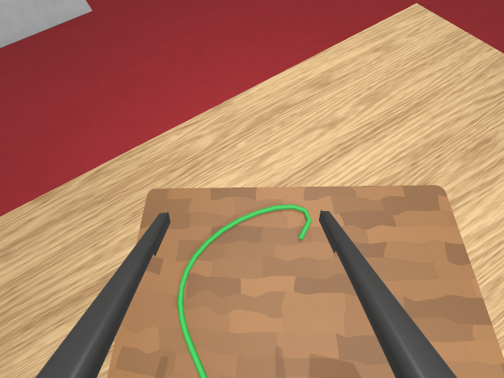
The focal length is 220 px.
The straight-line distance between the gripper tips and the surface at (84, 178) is 13.3 inches.
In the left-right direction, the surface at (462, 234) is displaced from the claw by 10.7 inches right.
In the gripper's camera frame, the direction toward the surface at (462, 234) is down.
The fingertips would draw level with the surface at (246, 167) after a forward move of 7.7 inches.
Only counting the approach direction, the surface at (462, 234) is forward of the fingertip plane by 3.5 inches.
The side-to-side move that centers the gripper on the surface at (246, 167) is 0.1 inches right.
